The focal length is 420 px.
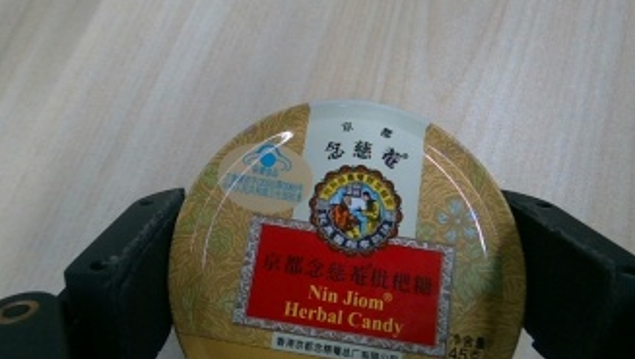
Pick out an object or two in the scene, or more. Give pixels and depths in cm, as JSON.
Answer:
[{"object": "round tin", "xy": [346, 266], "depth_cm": 7.6}]

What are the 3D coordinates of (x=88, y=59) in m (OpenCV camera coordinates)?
(-0.067, -0.035, 0.120)

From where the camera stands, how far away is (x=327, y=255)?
0.251 ft

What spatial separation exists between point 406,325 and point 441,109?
2.74 inches

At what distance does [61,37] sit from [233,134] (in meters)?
0.060

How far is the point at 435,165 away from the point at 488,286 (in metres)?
0.024

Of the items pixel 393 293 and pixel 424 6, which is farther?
pixel 424 6

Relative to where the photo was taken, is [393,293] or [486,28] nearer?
[393,293]

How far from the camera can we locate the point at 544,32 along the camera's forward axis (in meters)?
0.131

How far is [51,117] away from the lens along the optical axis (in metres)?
0.115

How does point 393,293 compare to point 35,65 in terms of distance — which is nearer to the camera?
point 393,293

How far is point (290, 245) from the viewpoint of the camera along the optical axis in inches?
3.02

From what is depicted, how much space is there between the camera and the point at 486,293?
7.6 centimetres

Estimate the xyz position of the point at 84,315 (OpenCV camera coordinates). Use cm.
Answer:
(-3.6, 2.1, 6.4)

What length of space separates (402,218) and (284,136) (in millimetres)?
27

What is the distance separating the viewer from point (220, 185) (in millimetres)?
80

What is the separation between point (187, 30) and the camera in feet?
0.408

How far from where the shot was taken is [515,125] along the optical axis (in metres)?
0.123
